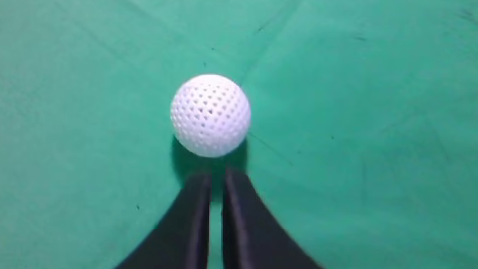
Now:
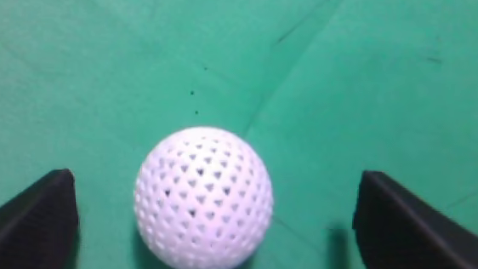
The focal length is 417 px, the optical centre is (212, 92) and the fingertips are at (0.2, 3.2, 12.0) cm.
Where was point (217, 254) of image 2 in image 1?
[219, 141]
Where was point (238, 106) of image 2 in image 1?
[234, 71]
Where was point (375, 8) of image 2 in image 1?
[320, 8]
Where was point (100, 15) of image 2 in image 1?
[148, 19]
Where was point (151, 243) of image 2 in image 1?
[180, 134]
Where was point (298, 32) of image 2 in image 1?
[271, 25]
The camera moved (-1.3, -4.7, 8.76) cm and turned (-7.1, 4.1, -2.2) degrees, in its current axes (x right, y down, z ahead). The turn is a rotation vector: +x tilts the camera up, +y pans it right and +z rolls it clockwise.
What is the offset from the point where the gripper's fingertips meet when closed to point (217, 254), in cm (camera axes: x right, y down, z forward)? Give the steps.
In image 1: (219, 141)
Lens distortion: small
Corrected for the turn = (219, 141) rotated by (7.1, -4.1, 2.2) degrees = (188, 89)
Parallax in y = 89 - 254 = -165 px
Pixels from centre = 89 - 92 = -3 px
Depth = (focal length * move down - pixels from centre * move ahead) / parallax = (417 * (-4.7) - (-3) * 8.76) / (-165) = (-1959.9 - (-26.28)) / (-165) = -1933.62 / (-165) = 11.7 cm
Right of the camera = (x - centre x) * depth / focal length = (217 - 212) * 11.7 / 417 = 0.1 cm
Down from the camera = (y - centre y) * depth / focal length = (254 - 92) * 11.7 / 417 = 4.5 cm
From the fingertips = (right, down, depth) - fingertips = (0.1, 4.5, 11.7) - (0.2, 3.2, 12.0) = (-0.1, 1.3, -0.3) cm
Between the fingers? maybe
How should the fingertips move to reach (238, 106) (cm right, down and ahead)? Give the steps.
In image 1: (234, 71)
Lens distortion: small
Corrected for the turn = (234, 71) rotated by (7.1, -4.1, 2.2) degrees = (206, 19)
Parallax in y = 19 - 106 = -87 px
Pixels from centre = 19 - 92 = -73 px
Depth = (focal length * move down - pixels from centre * move ahead) / parallax = (417 * (-4.7) - (-73) * 8.76) / (-87) = (-1959.9 - (-639.48)) / (-87) = -1320.42 / (-87) = 15.2 cm
Right of the camera = (x - centre x) * depth / focal length = (238 - 212) * 15.2 / 417 = 0.9 cm
Down from the camera = (y - centre y) * depth / focal length = (106 - 92) * 15.2 / 417 = 0.5 cm
From the fingertips = (right, down, depth) - fingertips = (0.9, 0.5, 15.2) - (0.2, 3.2, 12.0) = (0.7, -2.7, 3.2) cm
Between the fingers? no
